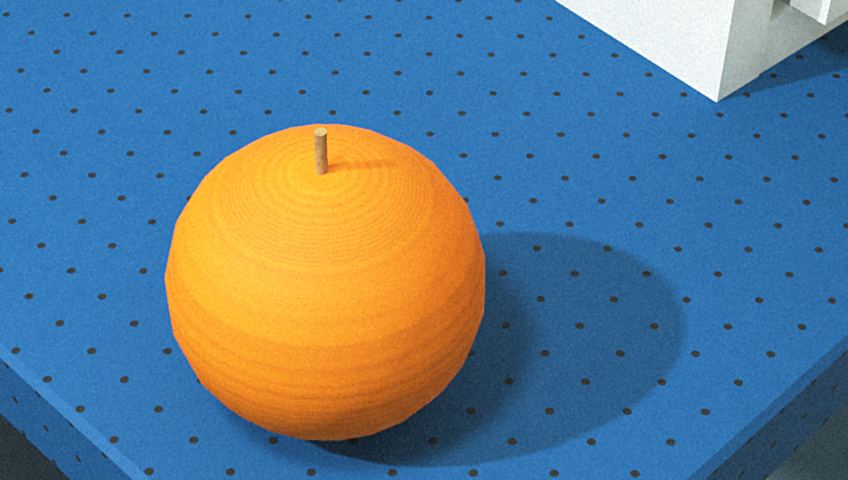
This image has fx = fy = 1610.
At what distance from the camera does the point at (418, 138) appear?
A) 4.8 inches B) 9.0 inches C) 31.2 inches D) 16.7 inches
D
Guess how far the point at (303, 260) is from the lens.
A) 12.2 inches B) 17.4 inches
A
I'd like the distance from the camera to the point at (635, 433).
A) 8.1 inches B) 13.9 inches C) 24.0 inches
B
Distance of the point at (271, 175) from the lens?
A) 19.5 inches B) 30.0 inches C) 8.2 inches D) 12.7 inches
D
